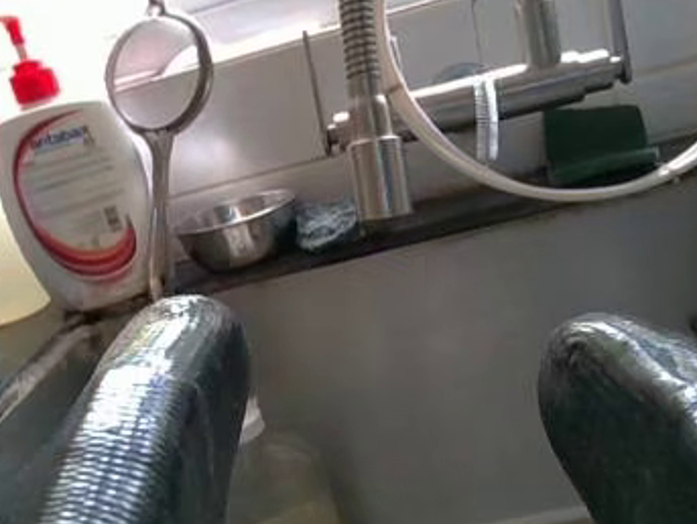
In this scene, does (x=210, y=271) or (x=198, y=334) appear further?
(x=210, y=271)

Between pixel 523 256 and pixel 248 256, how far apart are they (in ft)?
0.573

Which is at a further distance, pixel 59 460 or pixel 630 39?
pixel 630 39

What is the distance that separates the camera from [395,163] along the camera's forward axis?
0.322 meters

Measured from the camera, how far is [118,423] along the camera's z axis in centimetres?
6.5

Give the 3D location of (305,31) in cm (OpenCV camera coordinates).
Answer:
(-2.8, -15.2, 53.6)

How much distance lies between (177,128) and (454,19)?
0.194 m

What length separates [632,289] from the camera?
1.675 feet

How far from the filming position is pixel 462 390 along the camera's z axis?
1.763 ft

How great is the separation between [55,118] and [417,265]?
0.243 m

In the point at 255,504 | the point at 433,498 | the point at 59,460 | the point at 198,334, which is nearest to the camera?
the point at 59,460

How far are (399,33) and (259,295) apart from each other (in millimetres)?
194

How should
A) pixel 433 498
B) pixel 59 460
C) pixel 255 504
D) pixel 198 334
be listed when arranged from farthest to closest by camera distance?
pixel 433 498
pixel 255 504
pixel 198 334
pixel 59 460

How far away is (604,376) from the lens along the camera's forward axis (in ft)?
0.281

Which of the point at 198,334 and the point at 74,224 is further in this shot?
the point at 74,224

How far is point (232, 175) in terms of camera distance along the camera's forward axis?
1.859 feet

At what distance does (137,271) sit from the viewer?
1.727 ft

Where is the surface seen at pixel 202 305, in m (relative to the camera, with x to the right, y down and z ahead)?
(-0.017, 0.005, 0.095)

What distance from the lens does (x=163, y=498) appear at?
0.062 meters

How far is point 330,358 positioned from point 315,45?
20.3 cm

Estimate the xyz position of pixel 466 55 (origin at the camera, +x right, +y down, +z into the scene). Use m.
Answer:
(0.077, -0.135, 0.532)

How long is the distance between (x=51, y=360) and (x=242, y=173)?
0.181 m

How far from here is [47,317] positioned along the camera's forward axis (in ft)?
1.789
